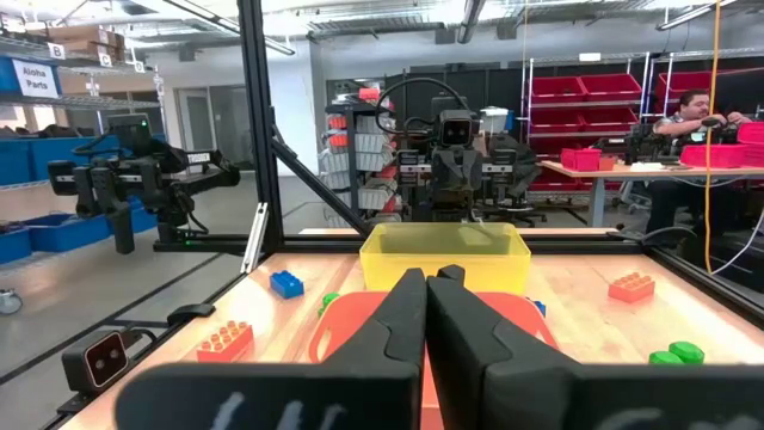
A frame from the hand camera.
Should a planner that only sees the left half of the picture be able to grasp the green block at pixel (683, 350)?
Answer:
no
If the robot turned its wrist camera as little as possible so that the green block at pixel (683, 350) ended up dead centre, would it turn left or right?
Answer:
right
